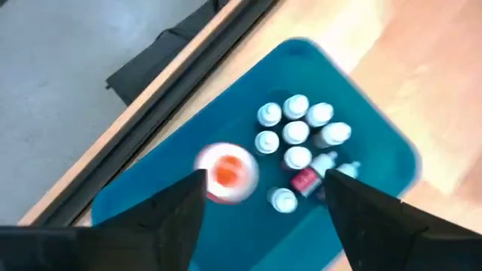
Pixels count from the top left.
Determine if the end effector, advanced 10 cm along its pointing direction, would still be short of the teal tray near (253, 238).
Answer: No
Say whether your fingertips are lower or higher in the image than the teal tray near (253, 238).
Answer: Higher
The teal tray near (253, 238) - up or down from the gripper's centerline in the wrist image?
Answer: down
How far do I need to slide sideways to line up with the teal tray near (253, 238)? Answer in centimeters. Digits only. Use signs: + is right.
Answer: -0.2
